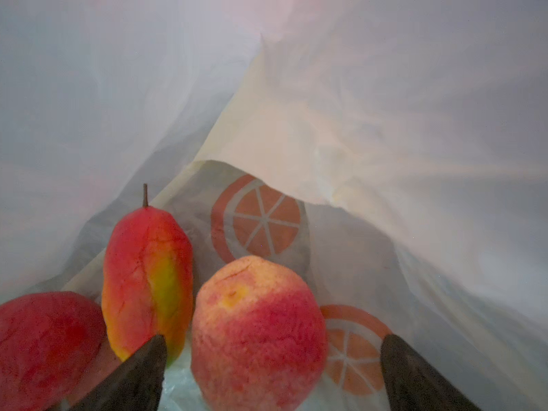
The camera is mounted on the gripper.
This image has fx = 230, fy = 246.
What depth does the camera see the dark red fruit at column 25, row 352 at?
About 113 millimeters
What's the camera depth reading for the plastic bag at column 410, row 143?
About 149 millimeters
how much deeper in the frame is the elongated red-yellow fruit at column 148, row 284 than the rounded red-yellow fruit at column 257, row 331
About 23 millimeters
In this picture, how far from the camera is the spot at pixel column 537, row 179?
About 123 millimeters
